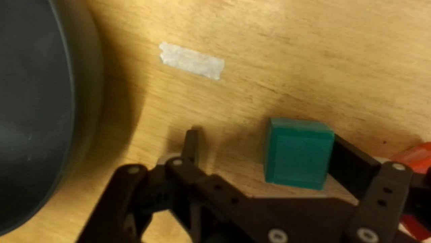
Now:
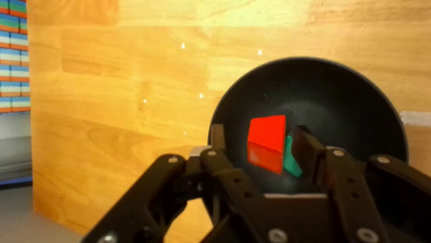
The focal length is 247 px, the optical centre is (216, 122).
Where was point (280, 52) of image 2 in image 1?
out of view
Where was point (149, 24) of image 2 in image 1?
out of view
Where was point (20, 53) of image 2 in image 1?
out of view
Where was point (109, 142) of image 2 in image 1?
out of view
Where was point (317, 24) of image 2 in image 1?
out of view
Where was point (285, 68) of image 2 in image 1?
out of view
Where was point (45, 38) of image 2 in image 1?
out of view
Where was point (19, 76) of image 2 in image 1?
out of view
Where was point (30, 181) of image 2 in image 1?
out of view
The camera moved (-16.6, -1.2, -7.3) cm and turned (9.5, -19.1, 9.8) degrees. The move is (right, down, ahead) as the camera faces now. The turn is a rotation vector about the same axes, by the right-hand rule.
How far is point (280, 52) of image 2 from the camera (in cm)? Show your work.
Same point in image 1: out of view, so can't triangulate
Depth ≈ 27.8 cm
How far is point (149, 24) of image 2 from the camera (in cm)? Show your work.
Same point in image 1: out of view, so can't triangulate
Depth ≈ 35.2 cm
